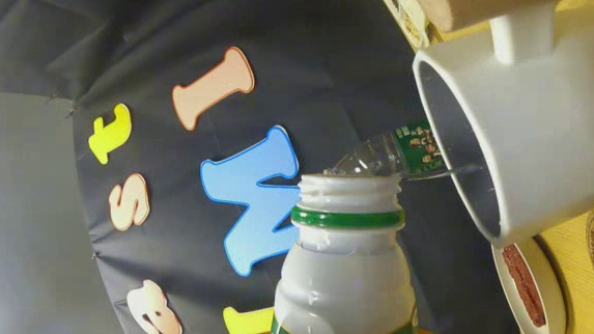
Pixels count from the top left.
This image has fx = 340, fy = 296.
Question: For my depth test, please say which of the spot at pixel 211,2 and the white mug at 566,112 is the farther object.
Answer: the spot at pixel 211,2

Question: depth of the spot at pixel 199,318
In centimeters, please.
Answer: around 82.6 centimeters

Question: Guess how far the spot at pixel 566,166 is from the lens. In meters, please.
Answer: around 0.066 meters

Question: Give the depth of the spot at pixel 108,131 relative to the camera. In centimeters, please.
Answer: around 101.0 centimeters

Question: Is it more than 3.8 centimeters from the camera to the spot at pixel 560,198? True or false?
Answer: true

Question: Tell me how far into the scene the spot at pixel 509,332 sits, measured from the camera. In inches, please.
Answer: around 21.3 inches

